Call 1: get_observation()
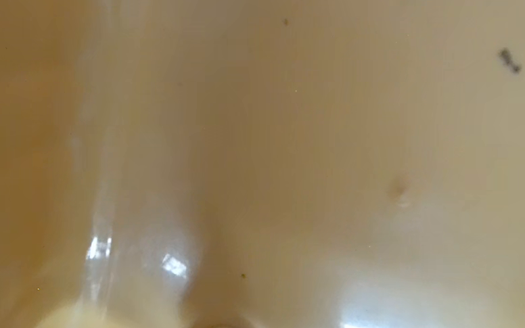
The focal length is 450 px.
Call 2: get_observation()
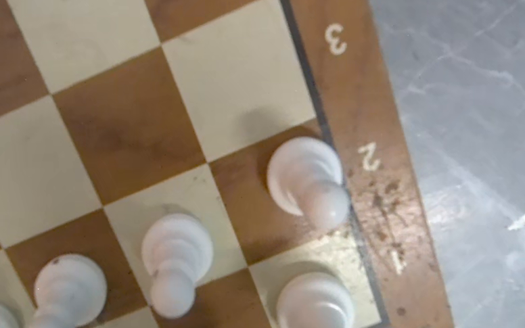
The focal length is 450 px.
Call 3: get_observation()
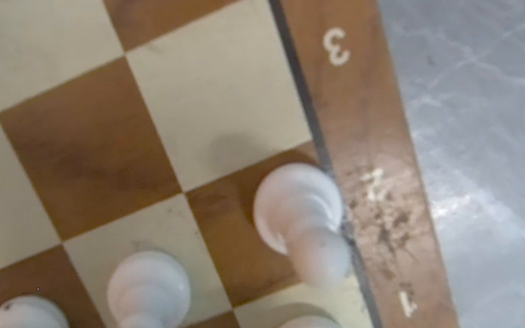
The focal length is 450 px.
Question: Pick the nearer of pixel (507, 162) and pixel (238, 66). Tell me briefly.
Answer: The nearer one is pixel (238, 66).

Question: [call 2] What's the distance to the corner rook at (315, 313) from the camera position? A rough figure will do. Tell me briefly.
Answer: Around 4 in.

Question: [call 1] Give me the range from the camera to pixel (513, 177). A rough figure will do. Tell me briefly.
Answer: Somewhere near 4 in.

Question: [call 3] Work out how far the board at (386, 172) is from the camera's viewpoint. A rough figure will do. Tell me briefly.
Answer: 3 in, roughly.

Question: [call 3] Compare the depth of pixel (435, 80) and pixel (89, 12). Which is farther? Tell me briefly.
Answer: My answer is pixel (435, 80).

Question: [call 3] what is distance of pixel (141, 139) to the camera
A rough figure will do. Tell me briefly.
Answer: Pixel (141, 139) sits about 3 in away.

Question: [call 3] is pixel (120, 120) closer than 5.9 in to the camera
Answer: Yes.

